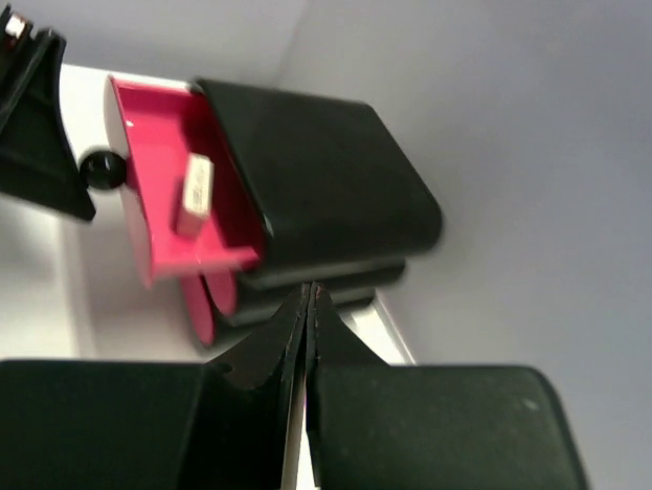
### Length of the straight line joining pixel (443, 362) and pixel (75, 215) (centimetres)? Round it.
40 centimetres.

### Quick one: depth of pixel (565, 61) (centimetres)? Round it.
35 centimetres.

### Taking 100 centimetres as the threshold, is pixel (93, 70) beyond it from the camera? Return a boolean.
False

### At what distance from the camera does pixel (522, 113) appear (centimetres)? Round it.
38 centimetres.

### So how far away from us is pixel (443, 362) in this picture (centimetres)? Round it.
48 centimetres.

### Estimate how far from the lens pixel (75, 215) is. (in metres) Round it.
0.29 metres.

